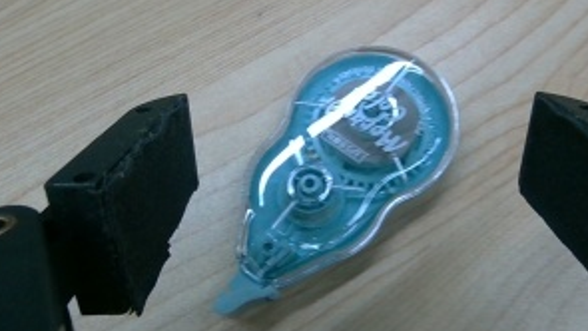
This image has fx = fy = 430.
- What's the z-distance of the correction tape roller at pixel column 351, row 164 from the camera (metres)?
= 0.122
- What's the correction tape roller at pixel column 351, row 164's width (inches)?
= 1.5
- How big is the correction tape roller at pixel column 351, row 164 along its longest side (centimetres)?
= 7.8
